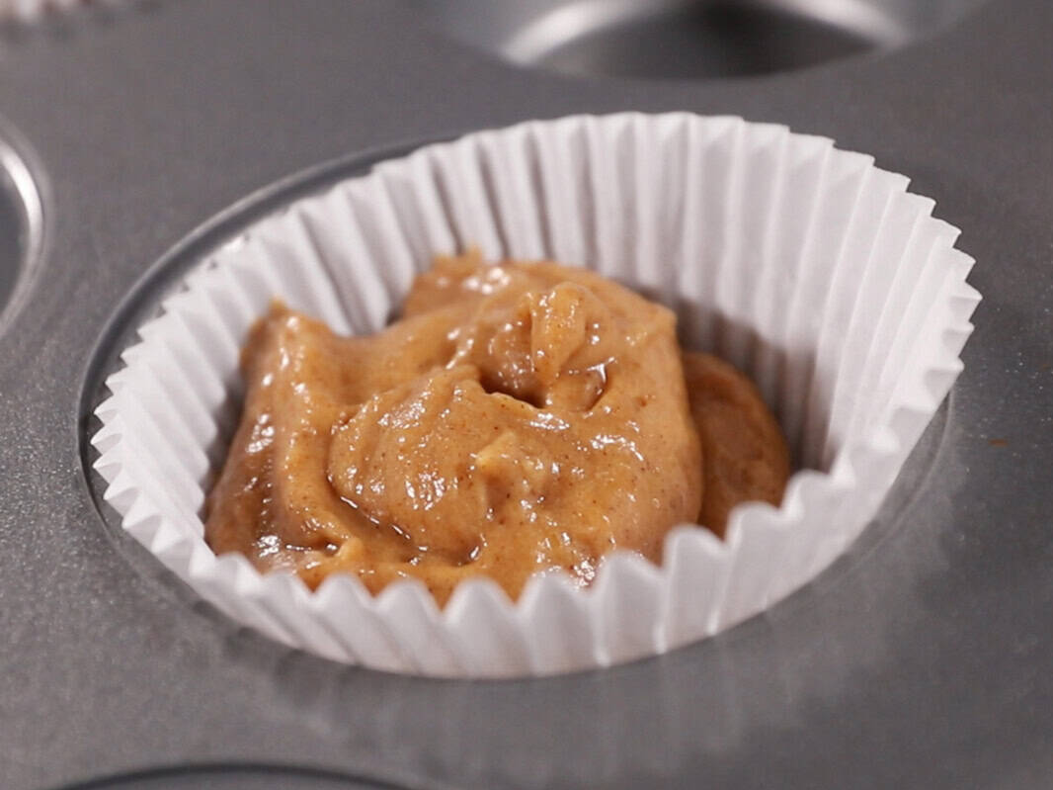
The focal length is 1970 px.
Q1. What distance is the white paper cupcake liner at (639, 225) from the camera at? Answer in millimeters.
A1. 171 millimeters from the camera.

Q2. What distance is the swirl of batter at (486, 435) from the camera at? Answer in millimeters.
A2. 147 millimeters from the camera.

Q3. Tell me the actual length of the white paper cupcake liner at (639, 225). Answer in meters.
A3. I'd put the white paper cupcake liner at (639, 225) at 0.07 meters.

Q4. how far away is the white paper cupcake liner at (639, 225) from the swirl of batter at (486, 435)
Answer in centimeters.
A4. About 3 centimeters, straight-line.

